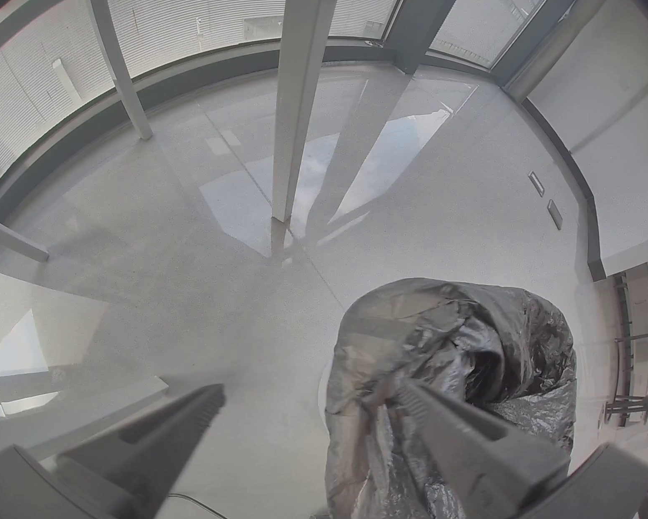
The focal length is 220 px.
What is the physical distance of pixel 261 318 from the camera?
29.6 centimetres

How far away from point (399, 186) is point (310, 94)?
332 mm

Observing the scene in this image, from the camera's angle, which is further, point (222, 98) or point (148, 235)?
point (222, 98)

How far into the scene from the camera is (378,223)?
0.399 metres

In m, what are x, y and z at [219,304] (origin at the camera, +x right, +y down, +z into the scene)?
(-0.152, 0.064, 0.285)

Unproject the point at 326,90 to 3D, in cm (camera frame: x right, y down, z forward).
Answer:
(1.4, -46.0, 50.5)

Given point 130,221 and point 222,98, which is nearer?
point 130,221

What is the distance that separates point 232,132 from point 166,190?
0.181 meters

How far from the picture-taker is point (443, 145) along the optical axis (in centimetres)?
55.8

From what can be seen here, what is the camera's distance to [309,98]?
6.56 inches

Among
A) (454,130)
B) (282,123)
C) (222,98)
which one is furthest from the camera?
(454,130)

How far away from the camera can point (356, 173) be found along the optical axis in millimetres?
424

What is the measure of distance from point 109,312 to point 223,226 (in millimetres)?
234

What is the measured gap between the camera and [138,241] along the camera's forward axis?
27.8 centimetres

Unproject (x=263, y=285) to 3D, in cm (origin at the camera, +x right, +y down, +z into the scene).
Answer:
(-9.1, 3.8, 31.1)

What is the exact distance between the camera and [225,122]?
391 millimetres

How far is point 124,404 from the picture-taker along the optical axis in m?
0.130

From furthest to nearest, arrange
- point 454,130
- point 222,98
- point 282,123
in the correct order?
1. point 454,130
2. point 222,98
3. point 282,123

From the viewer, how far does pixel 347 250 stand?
14.36 inches

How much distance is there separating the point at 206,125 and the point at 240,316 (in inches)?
15.83

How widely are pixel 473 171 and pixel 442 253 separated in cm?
35.7

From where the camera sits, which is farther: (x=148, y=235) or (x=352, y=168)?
(x=352, y=168)

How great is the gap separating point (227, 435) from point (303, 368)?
0.152 meters
